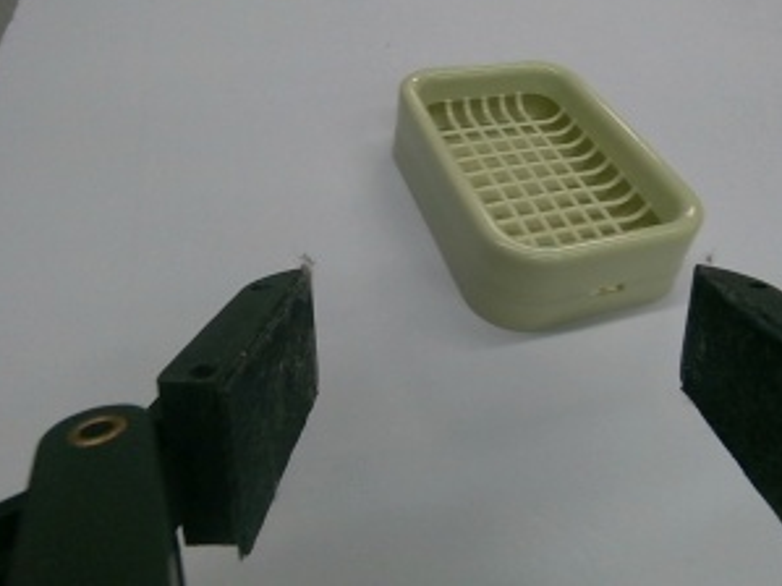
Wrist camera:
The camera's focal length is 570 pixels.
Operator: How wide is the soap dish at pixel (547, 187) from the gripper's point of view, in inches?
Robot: 3.5in
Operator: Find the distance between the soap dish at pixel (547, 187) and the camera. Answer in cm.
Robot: 22.8cm
